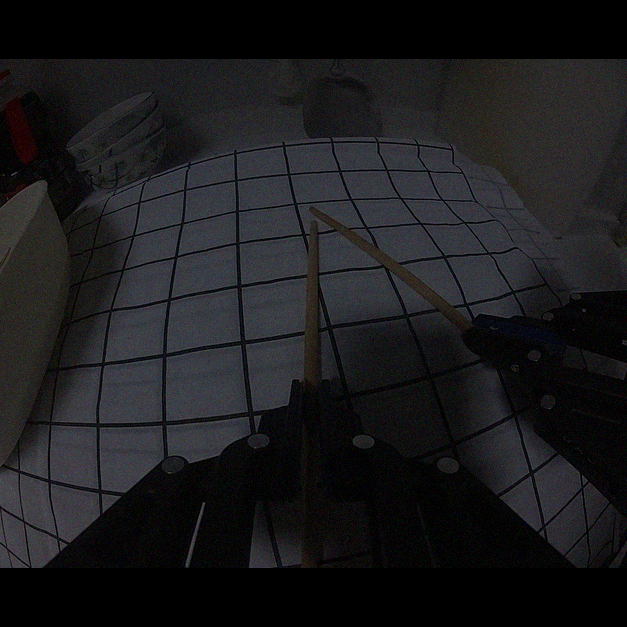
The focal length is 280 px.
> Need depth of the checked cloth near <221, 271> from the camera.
17.0cm
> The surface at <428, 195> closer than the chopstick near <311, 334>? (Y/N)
N
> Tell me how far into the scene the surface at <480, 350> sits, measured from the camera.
13.3cm
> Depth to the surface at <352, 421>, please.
9.1cm
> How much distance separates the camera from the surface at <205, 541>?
3.8cm
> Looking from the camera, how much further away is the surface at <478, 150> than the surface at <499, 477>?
18.5cm
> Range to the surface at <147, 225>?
19.7cm
